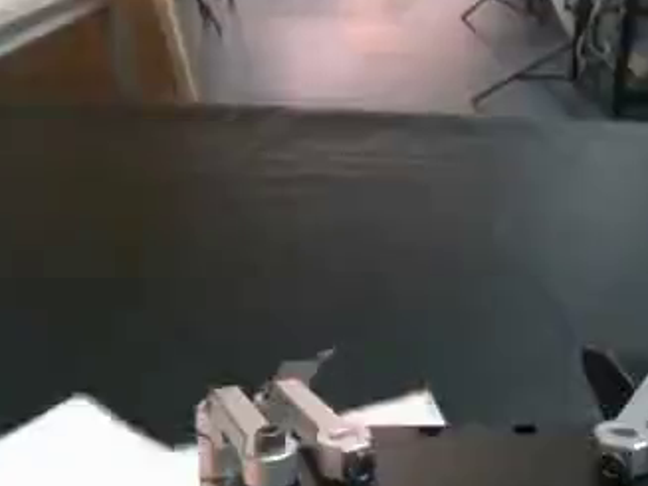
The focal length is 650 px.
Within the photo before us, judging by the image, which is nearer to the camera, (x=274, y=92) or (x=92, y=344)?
(x=92, y=344)

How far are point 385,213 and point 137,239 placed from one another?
0.160 meters

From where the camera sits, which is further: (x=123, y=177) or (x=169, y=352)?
(x=123, y=177)

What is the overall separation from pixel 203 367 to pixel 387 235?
0.453 ft

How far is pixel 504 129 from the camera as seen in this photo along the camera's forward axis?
0.506 m

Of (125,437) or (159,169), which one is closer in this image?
(125,437)

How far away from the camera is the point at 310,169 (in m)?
0.485

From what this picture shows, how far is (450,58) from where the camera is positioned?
292.9 centimetres

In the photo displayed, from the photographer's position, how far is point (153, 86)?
1215mm

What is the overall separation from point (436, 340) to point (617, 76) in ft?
7.060

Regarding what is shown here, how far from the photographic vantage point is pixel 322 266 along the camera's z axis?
39.1 cm

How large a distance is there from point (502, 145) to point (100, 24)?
0.896 m

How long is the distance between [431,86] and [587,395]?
2538 millimetres

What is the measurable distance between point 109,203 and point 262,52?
285.5 centimetres

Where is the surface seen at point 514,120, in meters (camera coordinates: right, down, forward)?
(0.159, -0.102, 0.519)

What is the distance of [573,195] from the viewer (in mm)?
418

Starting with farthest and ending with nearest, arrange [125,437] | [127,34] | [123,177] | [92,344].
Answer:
[127,34] → [123,177] → [92,344] → [125,437]

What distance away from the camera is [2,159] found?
55.4 cm

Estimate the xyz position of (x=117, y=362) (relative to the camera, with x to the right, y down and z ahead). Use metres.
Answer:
(-0.102, 0.059, 0.351)

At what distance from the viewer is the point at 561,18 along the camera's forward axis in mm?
3054

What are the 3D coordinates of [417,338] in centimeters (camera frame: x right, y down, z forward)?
(4.9, 4.9, 33.4)

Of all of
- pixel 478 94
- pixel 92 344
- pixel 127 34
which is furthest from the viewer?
pixel 478 94

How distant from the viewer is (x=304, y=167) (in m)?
0.488
